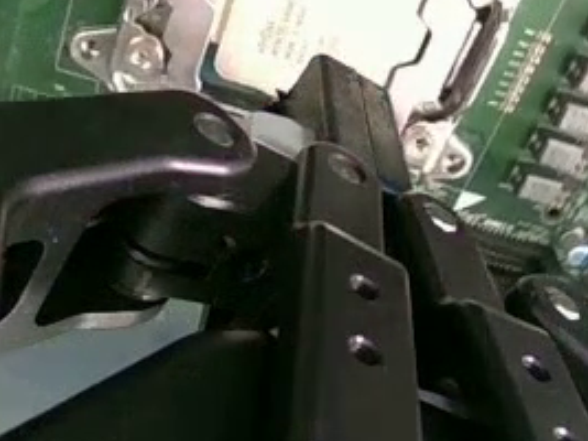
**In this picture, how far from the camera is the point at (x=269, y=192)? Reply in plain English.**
12.0 cm, roughly.

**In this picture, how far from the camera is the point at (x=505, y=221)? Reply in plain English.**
23.3 cm, roughly.

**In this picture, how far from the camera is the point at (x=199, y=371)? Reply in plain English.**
8.1 cm, roughly.

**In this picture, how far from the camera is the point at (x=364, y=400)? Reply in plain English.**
7.7 cm, roughly.

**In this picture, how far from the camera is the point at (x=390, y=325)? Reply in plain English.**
8.9 cm, roughly.

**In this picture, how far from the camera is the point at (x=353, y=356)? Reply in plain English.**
8.2 cm, roughly.

